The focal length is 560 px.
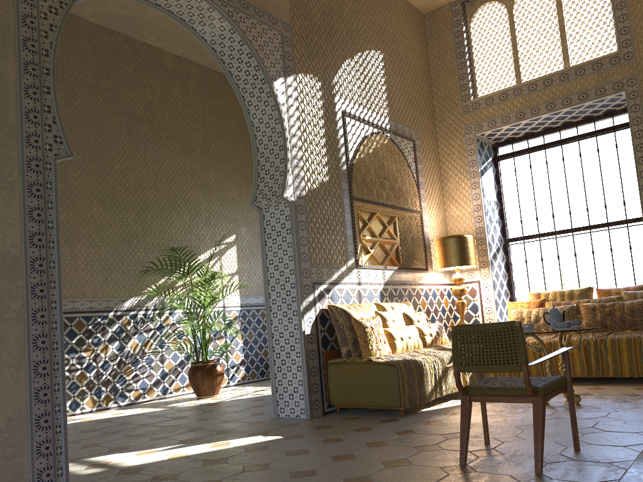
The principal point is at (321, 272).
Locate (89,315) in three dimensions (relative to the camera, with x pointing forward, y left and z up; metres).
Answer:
(10.79, 4.50, -0.85)

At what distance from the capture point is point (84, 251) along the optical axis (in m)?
10.9

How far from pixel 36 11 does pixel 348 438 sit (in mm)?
5463

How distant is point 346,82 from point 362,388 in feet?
17.2

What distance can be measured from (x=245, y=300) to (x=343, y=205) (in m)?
5.77

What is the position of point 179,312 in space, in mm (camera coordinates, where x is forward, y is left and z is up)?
(12446, 3170, -900)

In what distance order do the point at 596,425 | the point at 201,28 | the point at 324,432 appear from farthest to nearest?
the point at 201,28 → the point at 324,432 → the point at 596,425

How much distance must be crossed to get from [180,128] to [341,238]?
626cm

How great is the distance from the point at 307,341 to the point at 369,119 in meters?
4.41

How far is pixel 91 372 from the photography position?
10.7 m

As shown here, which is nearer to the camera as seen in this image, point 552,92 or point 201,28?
point 201,28

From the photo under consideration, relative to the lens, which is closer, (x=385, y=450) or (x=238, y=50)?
(x=385, y=450)

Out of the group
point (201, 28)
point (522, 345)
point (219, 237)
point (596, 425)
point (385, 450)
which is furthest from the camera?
point (219, 237)

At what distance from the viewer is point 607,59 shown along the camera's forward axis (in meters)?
10.0

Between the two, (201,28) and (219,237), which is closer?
(201,28)

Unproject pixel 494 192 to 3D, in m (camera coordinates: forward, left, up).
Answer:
(12.06, -3.75, 1.72)

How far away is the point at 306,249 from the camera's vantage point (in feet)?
26.9

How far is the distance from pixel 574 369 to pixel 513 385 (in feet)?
15.9

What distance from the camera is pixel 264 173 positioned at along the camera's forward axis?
836cm

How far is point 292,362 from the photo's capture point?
26.2 ft

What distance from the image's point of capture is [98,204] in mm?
11237

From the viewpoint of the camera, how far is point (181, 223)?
12.8m

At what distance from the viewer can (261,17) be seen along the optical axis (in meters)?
8.04
